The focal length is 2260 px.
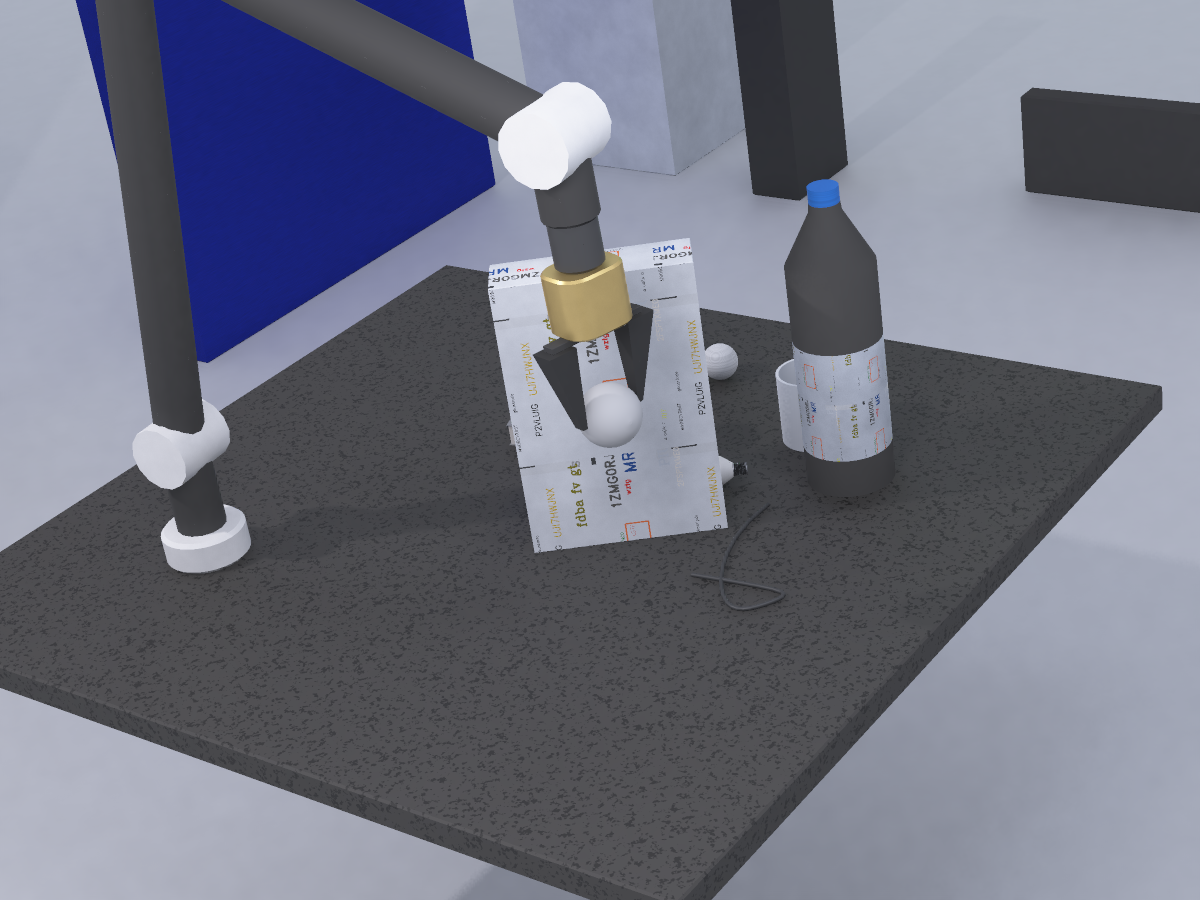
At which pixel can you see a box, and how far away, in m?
(671, 434), 2.149 m

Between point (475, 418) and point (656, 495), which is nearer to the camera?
point (656, 495)

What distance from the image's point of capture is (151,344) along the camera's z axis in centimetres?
215.3

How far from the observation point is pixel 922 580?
2068mm

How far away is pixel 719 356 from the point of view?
2457 mm

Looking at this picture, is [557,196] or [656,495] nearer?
[557,196]

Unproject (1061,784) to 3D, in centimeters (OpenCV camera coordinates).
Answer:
(56.9, 41.2, 278.7)

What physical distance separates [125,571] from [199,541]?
0.096 m

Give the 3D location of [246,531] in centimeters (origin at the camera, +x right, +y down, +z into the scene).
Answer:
(-35.7, 8.2, 228.3)

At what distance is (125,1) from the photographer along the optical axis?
1.967 metres

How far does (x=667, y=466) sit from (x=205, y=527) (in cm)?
47.2

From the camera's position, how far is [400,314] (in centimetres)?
275.7

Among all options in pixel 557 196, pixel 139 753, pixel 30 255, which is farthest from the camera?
pixel 30 255

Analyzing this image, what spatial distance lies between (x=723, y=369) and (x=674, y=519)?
31.4 centimetres

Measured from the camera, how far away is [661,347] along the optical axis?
6.907 ft

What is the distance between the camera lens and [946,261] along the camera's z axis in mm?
4184

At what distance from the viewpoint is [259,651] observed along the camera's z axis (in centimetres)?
211.9

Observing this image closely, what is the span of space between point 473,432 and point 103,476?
5.273ft
